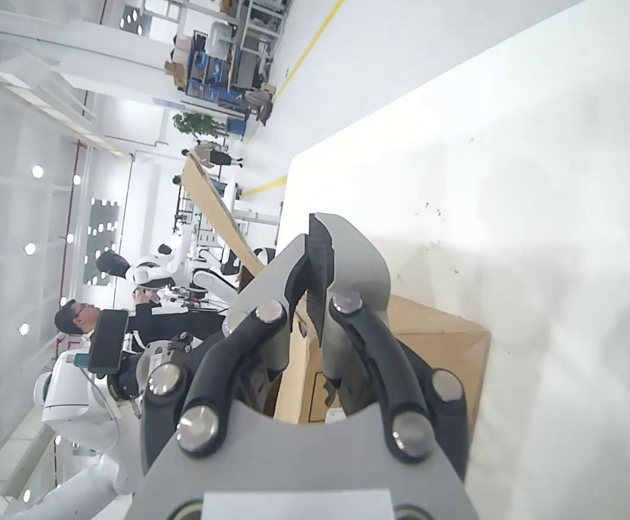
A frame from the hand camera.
<question>Determine whether the white table seen at (566, 171) is positioned farther from the camera than point (267, 239). Answer yes or no.</question>
<answer>no</answer>
<question>How far is point (82, 322) from me, looking through this camera?</question>
<answer>~1.589 metres</answer>
<question>Which of these two is further from the camera: point (94, 406), point (162, 46)?</question>
<answer>point (162, 46)</answer>
<question>Give the depth of point (480, 161) relative to the camera.</question>
<answer>~0.241 metres</answer>
<question>Need depth of point (354, 307) from the camera.</question>
<answer>~0.083 metres</answer>
<question>How far away from the viewer does point (496, 416) sit?</question>
<answer>~0.215 metres</answer>
